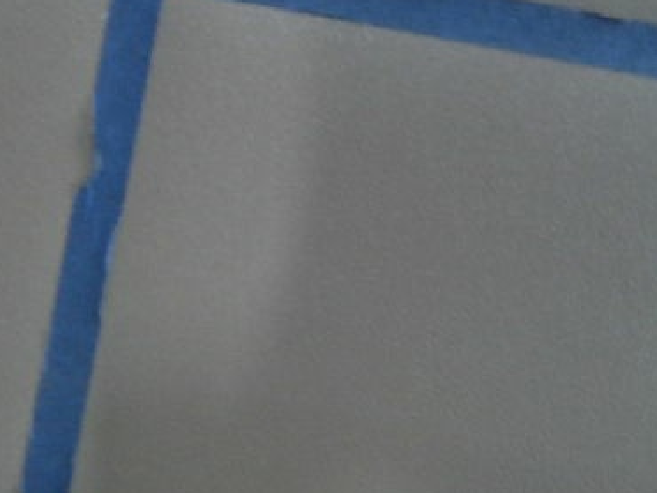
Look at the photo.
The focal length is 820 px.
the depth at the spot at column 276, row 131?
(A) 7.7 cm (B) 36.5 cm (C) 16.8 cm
C
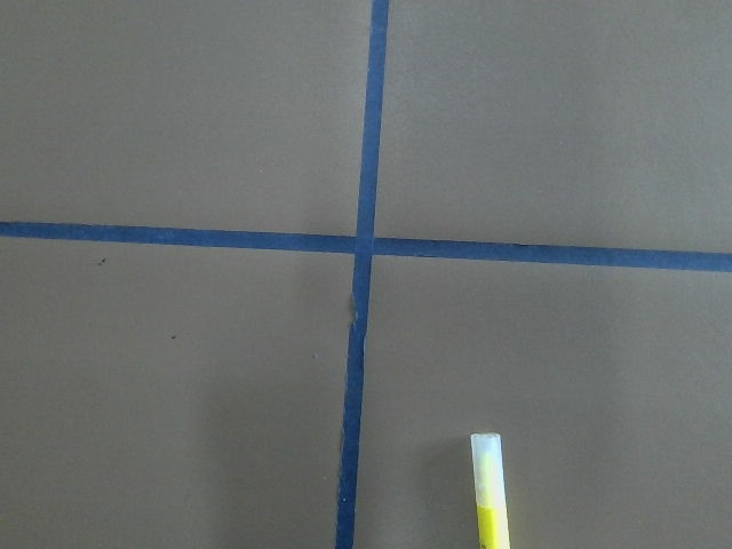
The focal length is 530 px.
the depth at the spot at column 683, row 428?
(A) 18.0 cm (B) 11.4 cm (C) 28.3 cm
C
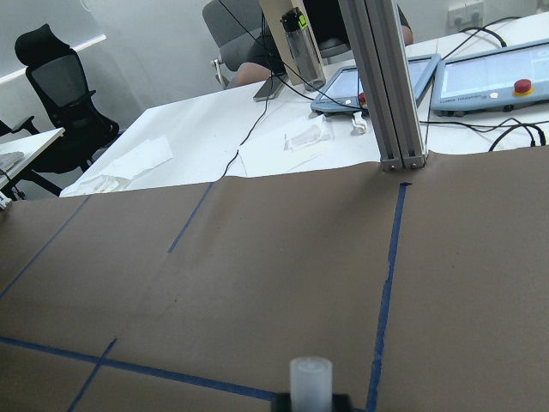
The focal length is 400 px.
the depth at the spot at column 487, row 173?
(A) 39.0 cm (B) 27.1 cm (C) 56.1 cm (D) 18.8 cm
C
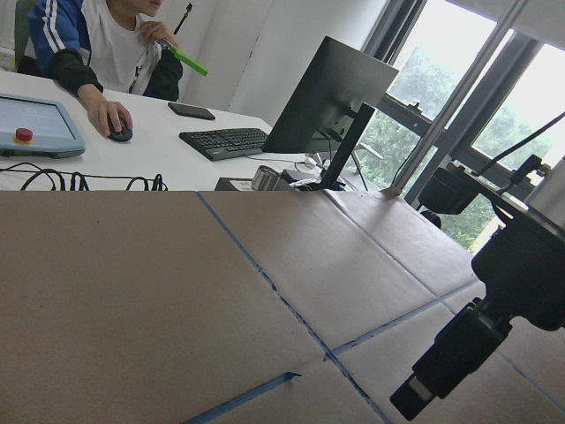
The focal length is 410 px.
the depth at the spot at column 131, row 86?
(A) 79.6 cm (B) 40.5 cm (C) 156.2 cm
C
